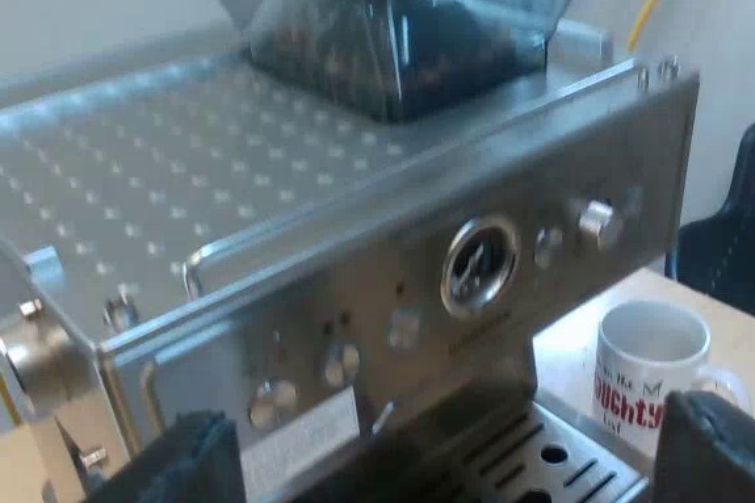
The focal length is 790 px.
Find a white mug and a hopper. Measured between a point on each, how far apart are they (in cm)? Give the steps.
White mug: at (651, 373), depth ≈ 56.9 cm
Hopper: at (391, 25), depth ≈ 33.7 cm
Gap across the image ≈ 24.6 cm
Depth gap = 56.9 − 33.7 = 23.2 cm
Distance = √(gap across the image² + depth gap²) = √(24.6² + 23.2²) = 33.8 cm
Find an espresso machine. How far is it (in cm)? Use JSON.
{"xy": [391, 275], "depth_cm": 29.9}
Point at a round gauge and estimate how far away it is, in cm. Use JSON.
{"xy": [479, 264], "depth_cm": 33.4}
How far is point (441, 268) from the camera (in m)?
0.317
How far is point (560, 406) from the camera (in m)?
0.589
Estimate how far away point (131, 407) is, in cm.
24.9
